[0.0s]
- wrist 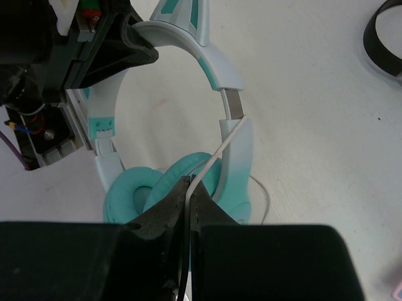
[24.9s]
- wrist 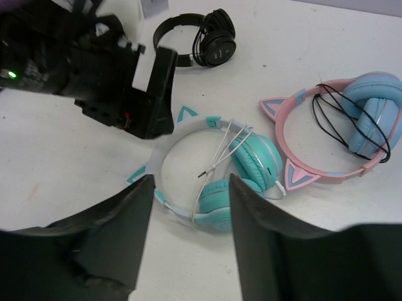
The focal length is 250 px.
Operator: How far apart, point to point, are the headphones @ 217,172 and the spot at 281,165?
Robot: 10.6 centimetres
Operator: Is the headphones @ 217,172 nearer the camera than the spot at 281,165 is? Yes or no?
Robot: no
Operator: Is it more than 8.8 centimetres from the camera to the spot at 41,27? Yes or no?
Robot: yes
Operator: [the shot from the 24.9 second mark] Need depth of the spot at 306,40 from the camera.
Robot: 51.2 centimetres
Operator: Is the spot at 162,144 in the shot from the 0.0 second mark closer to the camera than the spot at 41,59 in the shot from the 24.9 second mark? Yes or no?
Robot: no
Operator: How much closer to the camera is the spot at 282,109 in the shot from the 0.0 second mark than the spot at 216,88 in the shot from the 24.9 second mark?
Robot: 9.0 centimetres
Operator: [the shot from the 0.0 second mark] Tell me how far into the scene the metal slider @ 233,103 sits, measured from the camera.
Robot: 15.3 centimetres
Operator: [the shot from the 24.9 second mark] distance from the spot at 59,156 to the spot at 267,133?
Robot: 37.0 centimetres
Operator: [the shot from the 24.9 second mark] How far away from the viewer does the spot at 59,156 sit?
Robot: 43.7 centimetres
